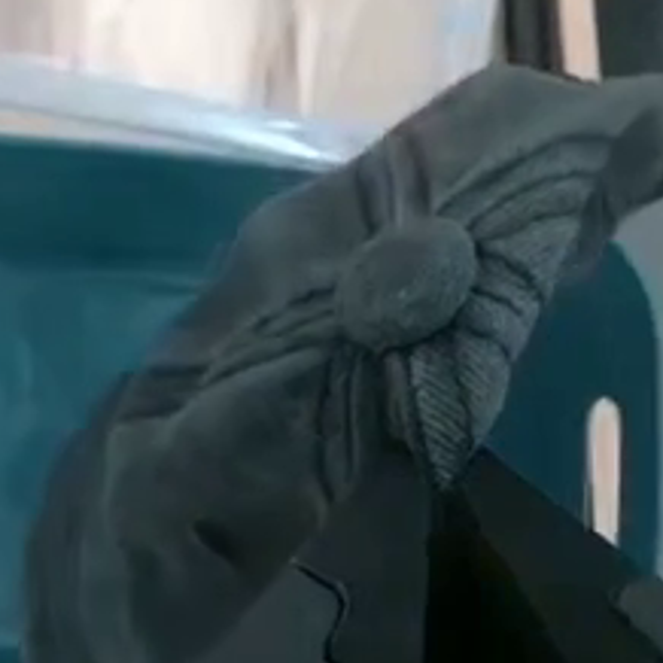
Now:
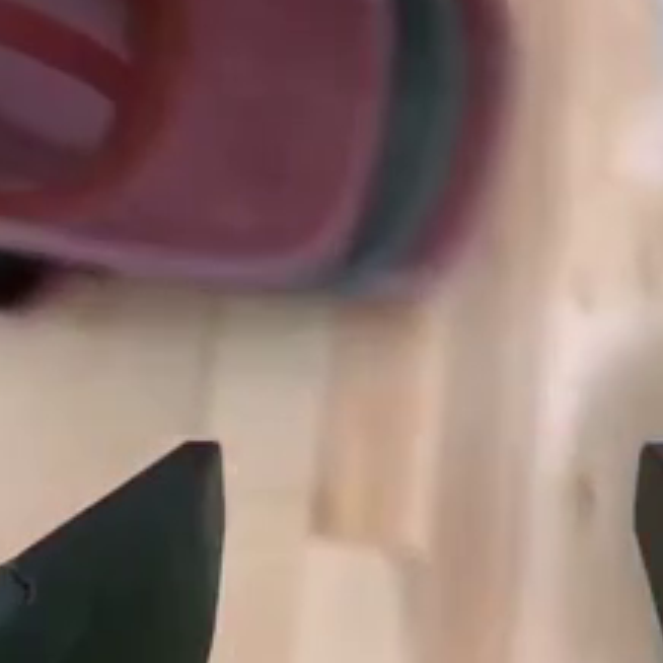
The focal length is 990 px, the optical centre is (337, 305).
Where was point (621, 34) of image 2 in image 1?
out of view
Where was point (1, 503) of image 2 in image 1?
out of view
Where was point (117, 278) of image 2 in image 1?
out of view
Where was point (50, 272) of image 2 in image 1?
out of view
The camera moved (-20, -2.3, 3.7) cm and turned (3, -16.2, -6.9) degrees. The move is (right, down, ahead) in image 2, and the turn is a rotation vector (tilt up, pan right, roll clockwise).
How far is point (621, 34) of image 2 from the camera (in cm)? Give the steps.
Same point in image 1: out of view, so can't triangulate
Estimated depth: about 39.6 cm
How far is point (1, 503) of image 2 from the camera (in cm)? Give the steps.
Same point in image 1: out of view, so can't triangulate
Estimated depth: about 37.8 cm
